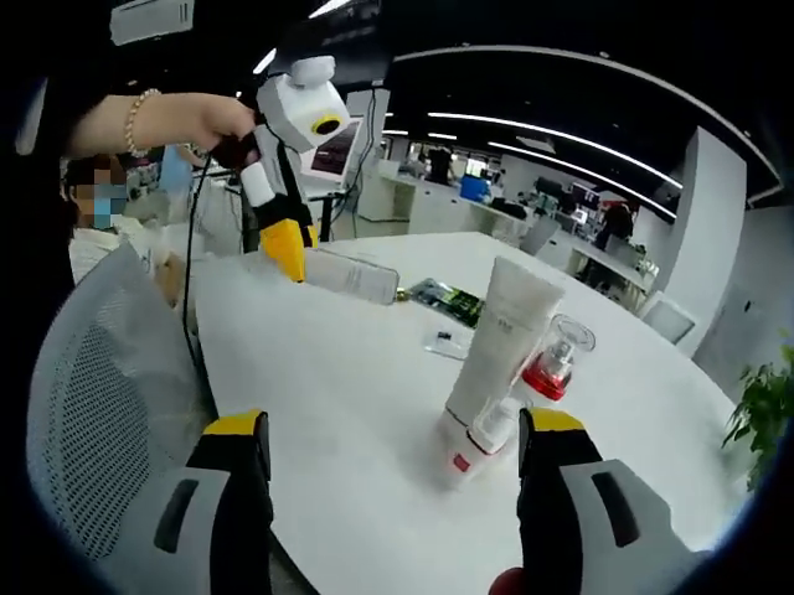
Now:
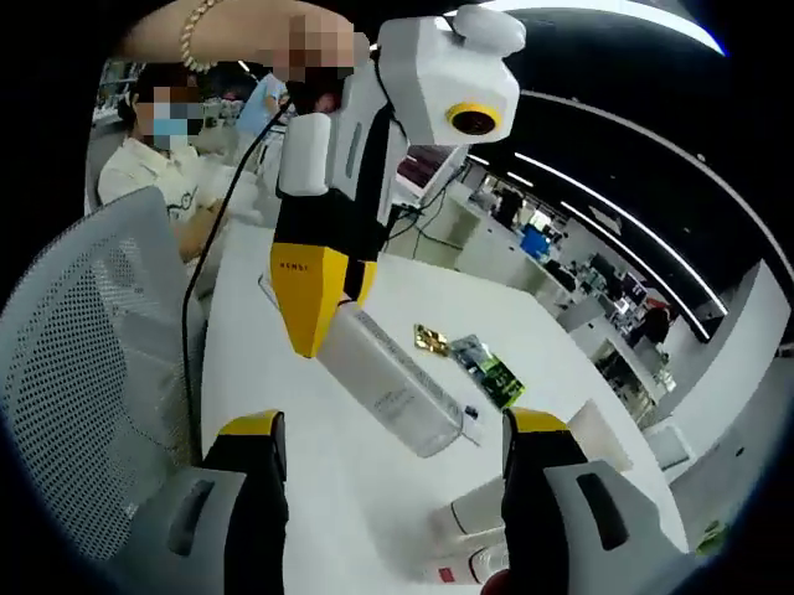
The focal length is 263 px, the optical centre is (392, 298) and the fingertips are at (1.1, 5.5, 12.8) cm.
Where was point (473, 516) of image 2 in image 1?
[464, 404]
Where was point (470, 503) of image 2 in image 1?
[456, 393]
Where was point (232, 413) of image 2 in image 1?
[233, 406]
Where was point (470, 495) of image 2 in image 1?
[456, 388]
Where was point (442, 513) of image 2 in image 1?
[442, 418]
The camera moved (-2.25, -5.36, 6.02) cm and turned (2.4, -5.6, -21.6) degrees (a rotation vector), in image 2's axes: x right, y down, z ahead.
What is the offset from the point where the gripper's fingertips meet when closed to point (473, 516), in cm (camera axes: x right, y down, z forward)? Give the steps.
Same point in image 1: (464, 404)
Lens distortion: too large to triangulate
Depth by eye ≈ 15.8 cm
Right of the camera ≈ 6.9 cm
Down from the camera ≈ 18.6 cm
From the fingertips = (right, down, depth) - fingertips = (6.9, 18.6, 15.8) - (1.1, 5.5, 12.8) = (5.8, 13.1, 3.0) cm
Between the fingers? no
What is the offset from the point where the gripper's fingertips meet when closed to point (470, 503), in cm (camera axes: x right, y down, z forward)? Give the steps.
Same point in image 1: (456, 393)
Lens distortion: too large to triangulate
Depth by eye ≈ 16.7 cm
Right of the camera ≈ 6.7 cm
Down from the camera ≈ 17.7 cm
From the fingertips = (right, down, depth) - fingertips = (6.7, 17.7, 16.7) - (1.1, 5.5, 12.8) = (5.6, 12.2, 3.9) cm
Between the fingers? no
